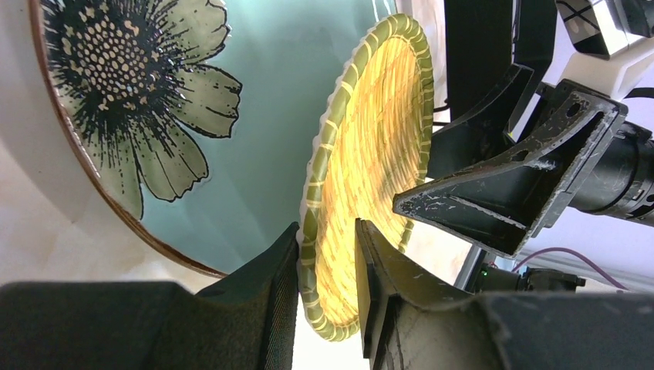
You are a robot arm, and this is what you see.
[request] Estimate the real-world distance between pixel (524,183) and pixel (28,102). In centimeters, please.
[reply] roughly 23.1 centimeters
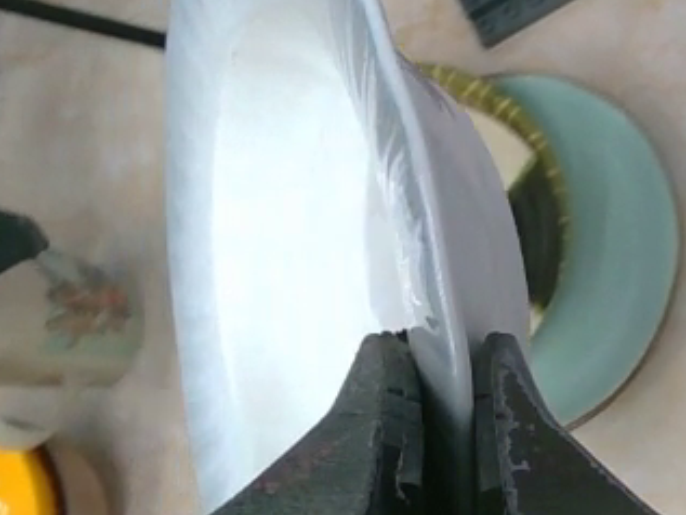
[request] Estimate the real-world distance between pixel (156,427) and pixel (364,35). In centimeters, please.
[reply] roughly 49.2 centimeters
